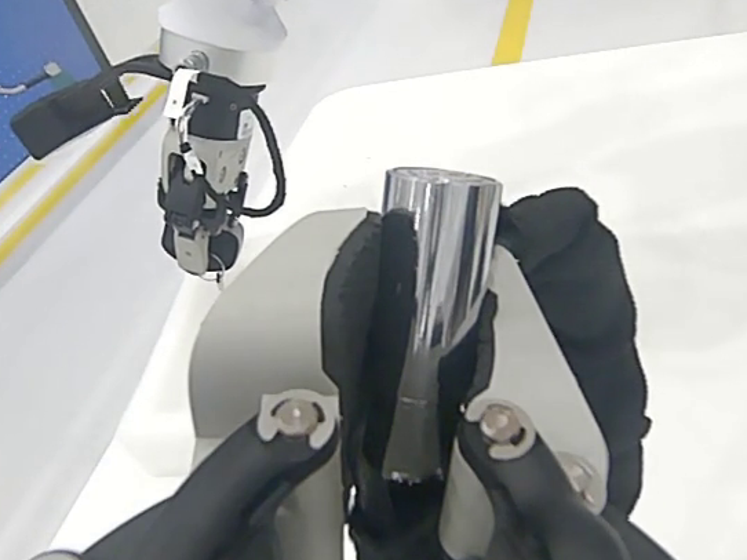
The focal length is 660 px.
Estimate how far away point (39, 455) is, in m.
1.424
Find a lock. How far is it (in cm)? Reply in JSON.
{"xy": [438, 302], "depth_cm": 10.4}
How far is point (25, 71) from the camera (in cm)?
249.8
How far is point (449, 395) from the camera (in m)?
0.106
